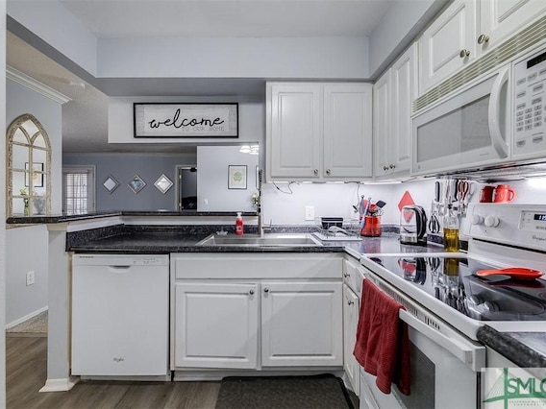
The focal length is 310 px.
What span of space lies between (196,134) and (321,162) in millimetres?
1085

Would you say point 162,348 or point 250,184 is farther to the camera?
point 250,184

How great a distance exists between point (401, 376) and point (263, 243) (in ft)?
5.25

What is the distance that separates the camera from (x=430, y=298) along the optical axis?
3.08ft

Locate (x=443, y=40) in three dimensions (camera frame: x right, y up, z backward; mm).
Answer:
(820, 788, -1503)

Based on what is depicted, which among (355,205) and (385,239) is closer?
(385,239)

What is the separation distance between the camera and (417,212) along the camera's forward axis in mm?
2032

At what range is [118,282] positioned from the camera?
1.94 meters

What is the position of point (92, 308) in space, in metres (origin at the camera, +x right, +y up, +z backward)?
(-1.12, -0.65, -1.94)

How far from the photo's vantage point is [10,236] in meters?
2.97

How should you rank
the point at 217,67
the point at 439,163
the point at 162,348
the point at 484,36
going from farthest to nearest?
1. the point at 217,67
2. the point at 162,348
3. the point at 439,163
4. the point at 484,36

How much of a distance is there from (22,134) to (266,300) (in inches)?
122

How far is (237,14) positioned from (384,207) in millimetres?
1846

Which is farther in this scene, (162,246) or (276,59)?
(276,59)

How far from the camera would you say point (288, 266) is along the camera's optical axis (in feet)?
6.42

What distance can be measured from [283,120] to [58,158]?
294 cm

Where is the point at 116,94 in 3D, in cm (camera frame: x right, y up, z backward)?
(-131, 93, -262)

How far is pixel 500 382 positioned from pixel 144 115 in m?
2.78

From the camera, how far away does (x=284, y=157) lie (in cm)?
236

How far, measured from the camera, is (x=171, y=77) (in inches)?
90.6

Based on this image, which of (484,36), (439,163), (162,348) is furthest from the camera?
(162,348)

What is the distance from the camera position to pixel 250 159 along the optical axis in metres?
2.68

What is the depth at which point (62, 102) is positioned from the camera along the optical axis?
3693mm
